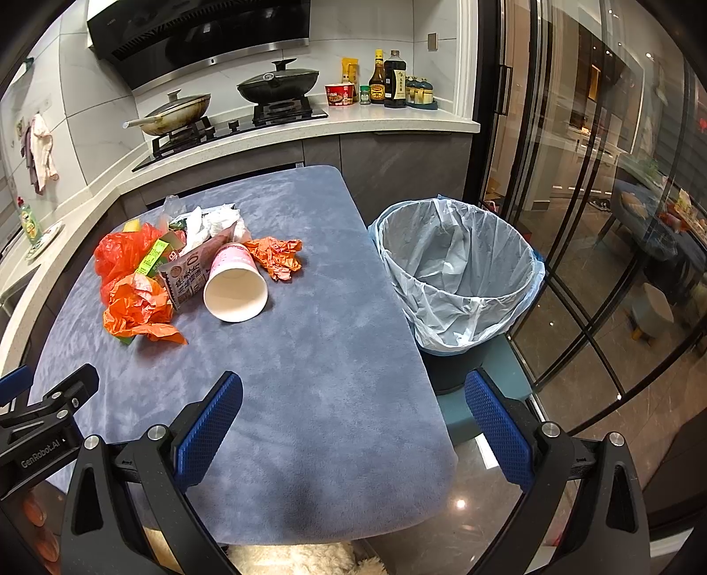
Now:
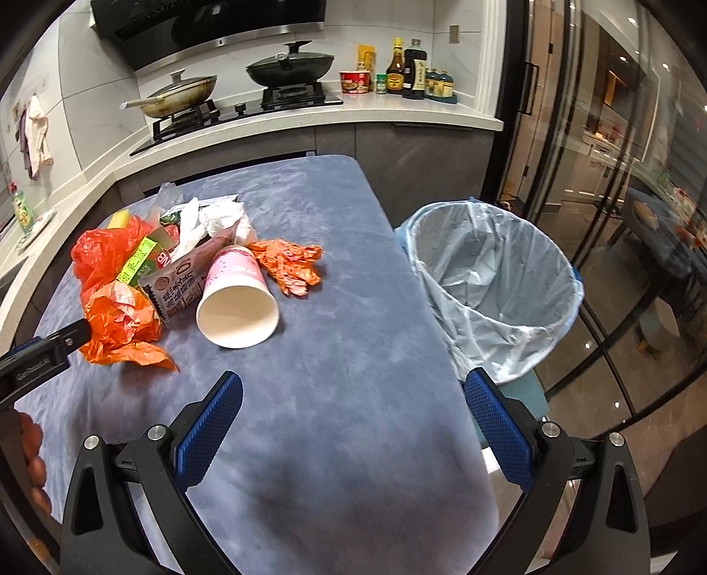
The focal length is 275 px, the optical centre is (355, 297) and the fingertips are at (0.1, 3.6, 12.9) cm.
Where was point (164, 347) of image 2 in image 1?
[175, 326]
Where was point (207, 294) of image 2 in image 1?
[212, 276]
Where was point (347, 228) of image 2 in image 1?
[326, 227]
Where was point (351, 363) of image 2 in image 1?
[324, 328]
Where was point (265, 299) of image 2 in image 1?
[257, 282]
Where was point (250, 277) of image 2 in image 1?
[245, 264]
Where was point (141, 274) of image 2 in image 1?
[156, 269]
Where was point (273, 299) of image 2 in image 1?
[263, 281]
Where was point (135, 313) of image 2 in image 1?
[152, 298]
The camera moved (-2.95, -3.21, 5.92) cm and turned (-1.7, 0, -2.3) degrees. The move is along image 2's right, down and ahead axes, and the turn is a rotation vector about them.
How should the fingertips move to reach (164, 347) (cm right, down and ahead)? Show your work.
Same point in image 1: (175, 326)
Lens distortion: too large to triangulate
Depth by eye ≈ 23.0 cm
Right of the camera ≈ -19.8 cm
Down from the camera ≈ 5.1 cm
From the fingertips = (right, down, depth) - fingertips = (-19.8, 5.1, 23.0) - (0.1, 3.6, 12.9) = (-19.9, 1.5, 10.1) cm
Would the fingertips close on that exact spot? no
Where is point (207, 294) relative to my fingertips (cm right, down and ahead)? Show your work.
Same point in image 1: (212, 276)
Lens distortion: too large to triangulate
Depth by eye ≈ 19.0 cm
Right of the camera ≈ -11.4 cm
Down from the camera ≈ -0.3 cm
From the fingertips = (right, down, depth) - fingertips = (-11.4, -0.3, 19.0) - (0.1, 3.6, 12.9) = (-11.5, -3.9, 6.1) cm
Would the fingertips close on that exact spot? no
